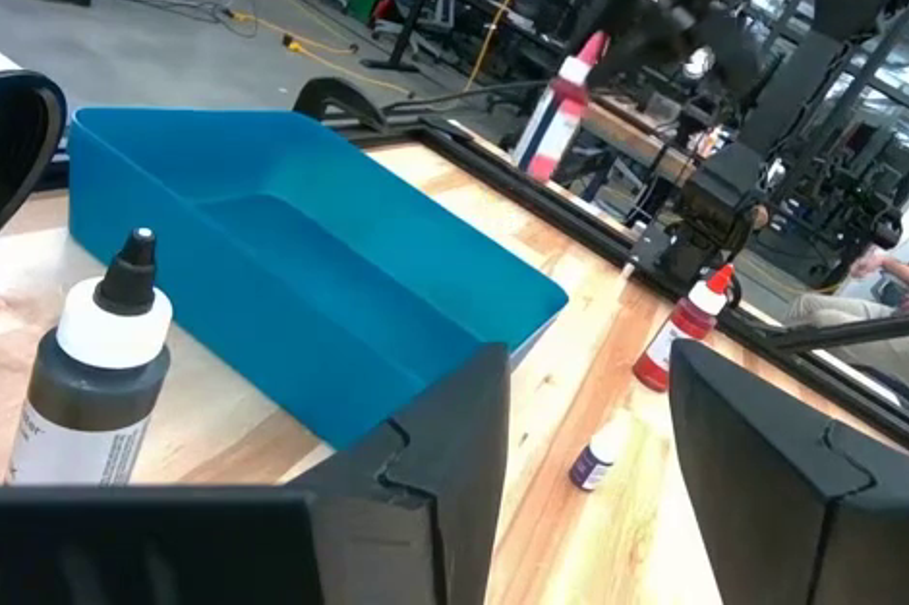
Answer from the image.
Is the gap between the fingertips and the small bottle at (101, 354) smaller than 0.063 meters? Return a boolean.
False
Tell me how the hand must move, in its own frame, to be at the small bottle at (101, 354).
0.134 meters left / 0.029 meters down / 0.060 meters forward
